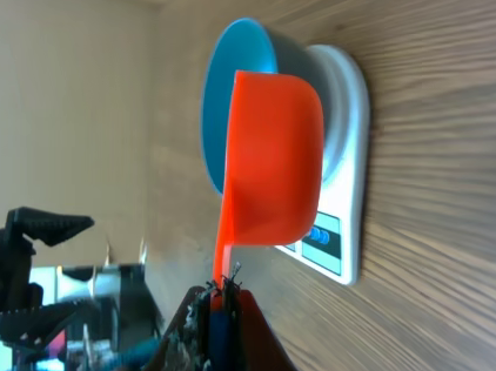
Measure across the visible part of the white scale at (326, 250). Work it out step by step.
Real size: about 20.5 cm
Opposite edges: (316, 270), (349, 57)
Apparent size = sqrt((349 - 316)^2 + (270 - 57)^2) = 216 px
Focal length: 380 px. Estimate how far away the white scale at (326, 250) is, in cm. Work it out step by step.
Distance from the camera = focal length * real size / apparent size = 380 * 20.5 / 216 = 36.1 cm
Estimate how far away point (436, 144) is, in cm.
27.7
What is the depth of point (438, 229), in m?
0.274
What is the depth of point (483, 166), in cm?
24.6
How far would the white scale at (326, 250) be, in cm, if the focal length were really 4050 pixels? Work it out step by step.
Distance from the camera = focal length * real size / apparent size = 4050 * 20.5 / 216 = 384.4 cm
